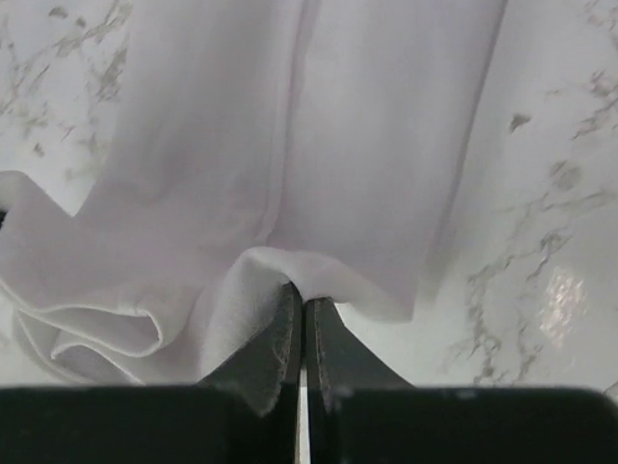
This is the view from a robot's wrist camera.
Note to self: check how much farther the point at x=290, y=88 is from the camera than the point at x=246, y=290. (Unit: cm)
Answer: 9.0 centimeters, approximately.
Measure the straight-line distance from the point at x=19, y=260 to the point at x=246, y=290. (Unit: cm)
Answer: Close to 8.1 centimeters.
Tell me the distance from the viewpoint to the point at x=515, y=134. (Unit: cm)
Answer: Depth: 22.4 centimeters.
